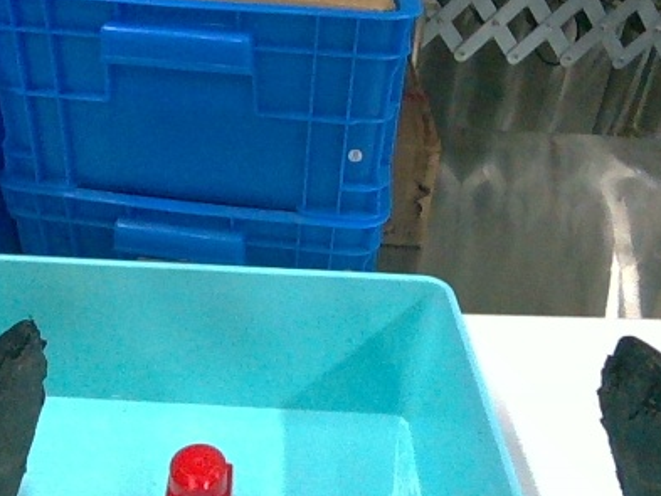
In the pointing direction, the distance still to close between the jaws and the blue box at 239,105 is fifteen inches.
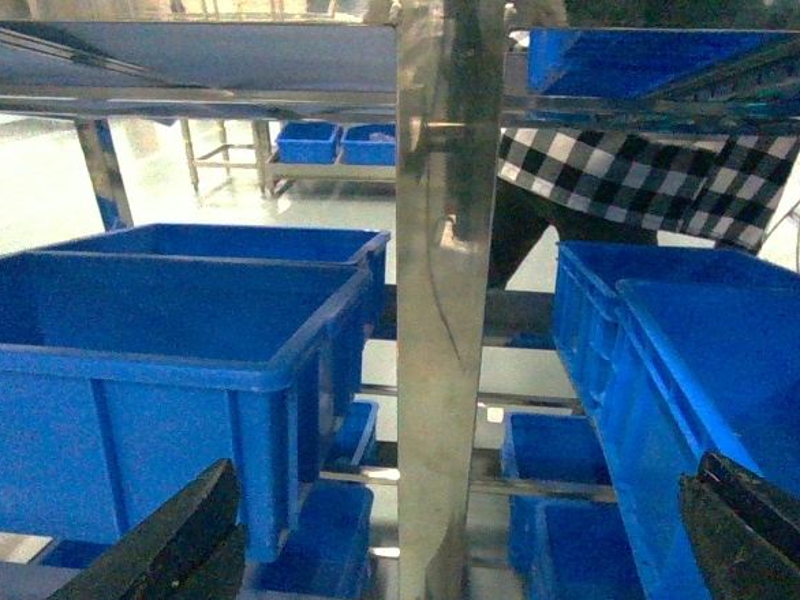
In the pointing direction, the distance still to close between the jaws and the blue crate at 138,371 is nine inches.
